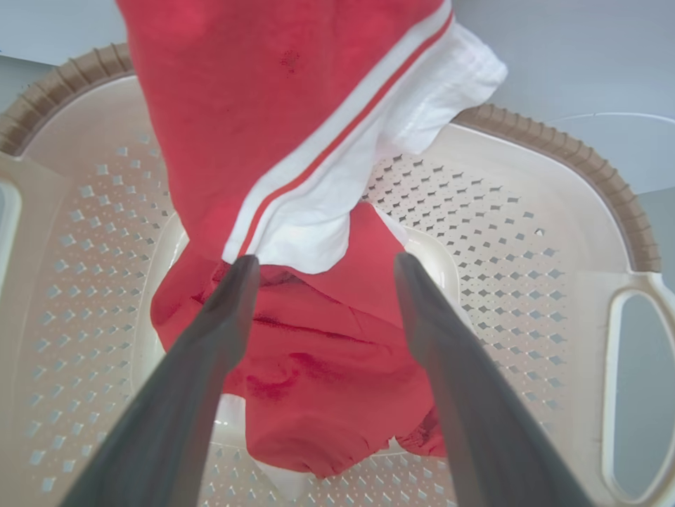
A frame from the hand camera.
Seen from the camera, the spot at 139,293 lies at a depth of 9.7 in.
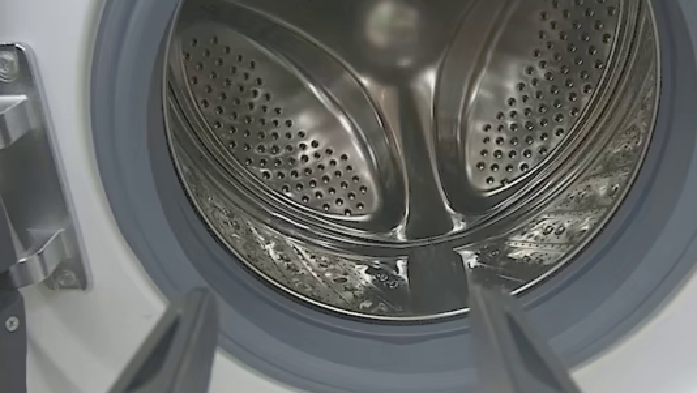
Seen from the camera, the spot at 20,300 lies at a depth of 13.1 in.
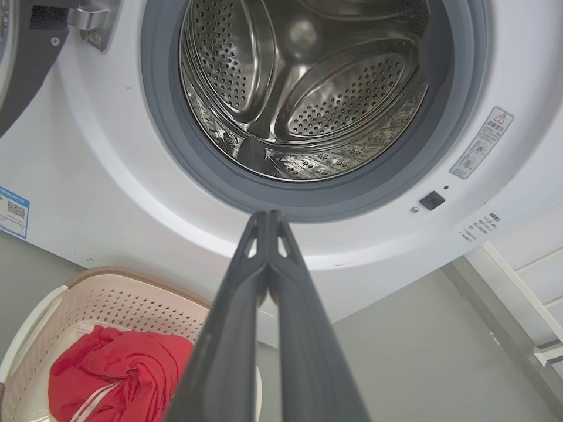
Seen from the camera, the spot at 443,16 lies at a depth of 9.8 in.
